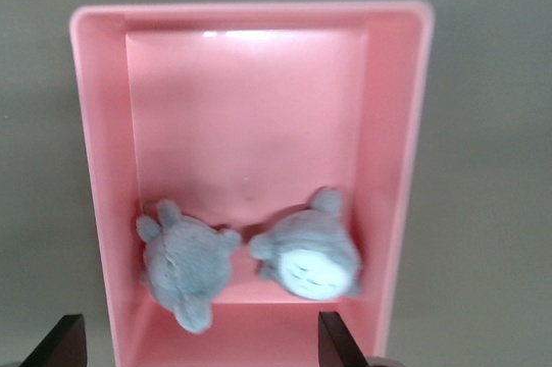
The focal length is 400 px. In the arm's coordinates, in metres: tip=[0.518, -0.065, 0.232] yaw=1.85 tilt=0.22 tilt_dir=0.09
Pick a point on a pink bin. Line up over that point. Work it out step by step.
Pink bin: at (246, 113)
Where the gripper would land: (224, 157)
Offset right in the image: about 0.022 m
Offset up in the image: about 0.044 m
Image right, in the arm's axes = (cos(yaw), sin(yaw)) = (cos(1.85), sin(1.85)) = (-0.276, 0.961)
Image up, in the arm's axes = (-sin(yaw), cos(yaw)) = (-0.961, -0.276)
Move = offset right * image right + offset up * image up = 0.022 * (-0.276, 0.961) + 0.044 * (-0.961, -0.276) = (-0.048, 0.009) m
New position = tip + move = (0.518, -0.065) + (-0.048, 0.009) = (0.470, -0.056) m
Length of the move = sqrt((-0.048)^2 + 0.009^2) = 0.049 m
Lined up before the move (within 0.02 m)? 0.049 >= 0.02, so no
